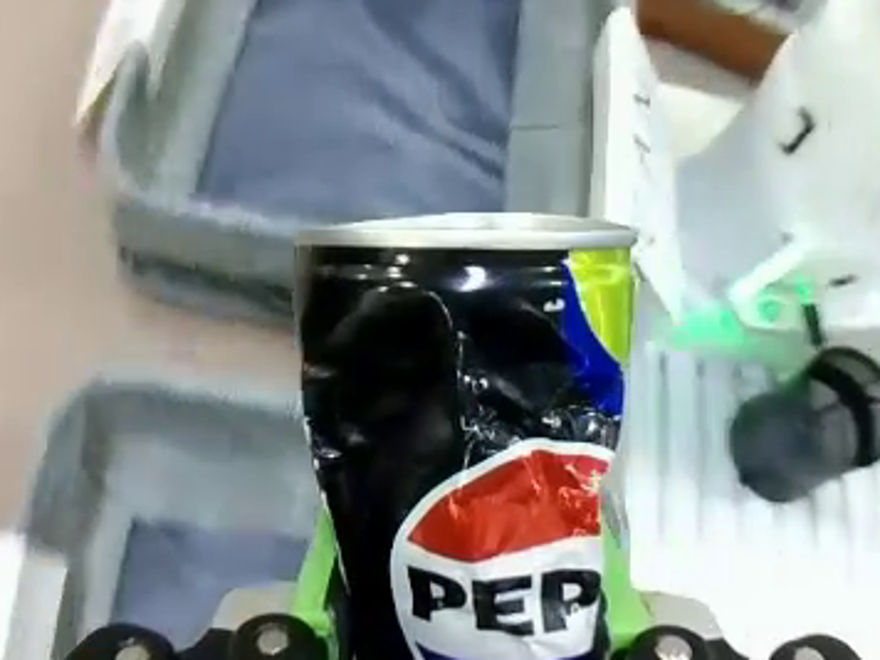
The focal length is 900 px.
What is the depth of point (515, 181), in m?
0.476
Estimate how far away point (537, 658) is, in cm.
11.5
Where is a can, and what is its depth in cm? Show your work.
Position in the image: (461, 337)
Edges: (334, 527), (601, 527)
Apparent span = 601 - 334 = 267 px
Actual span: about 3.6 cm
Depth = focal length * actual span / apparent span = 900 * 3.6 / 267 = 12.1 cm
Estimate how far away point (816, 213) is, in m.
0.531
